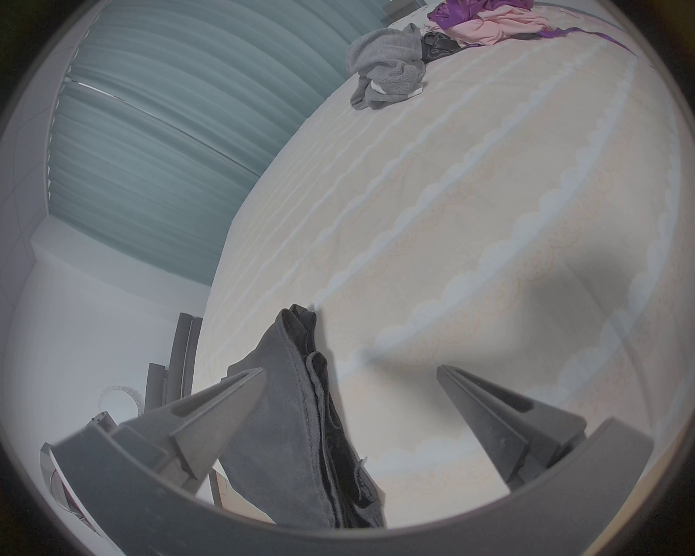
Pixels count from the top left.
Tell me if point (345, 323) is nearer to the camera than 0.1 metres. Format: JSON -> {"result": false}
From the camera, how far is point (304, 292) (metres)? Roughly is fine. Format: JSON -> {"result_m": 0.22}
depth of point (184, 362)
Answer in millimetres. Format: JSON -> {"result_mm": 1499}
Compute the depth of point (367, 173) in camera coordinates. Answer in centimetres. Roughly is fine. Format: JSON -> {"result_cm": 21}
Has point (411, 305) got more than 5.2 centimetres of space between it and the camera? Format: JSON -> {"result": true}
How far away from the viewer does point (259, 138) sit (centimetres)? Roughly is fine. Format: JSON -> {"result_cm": 112}
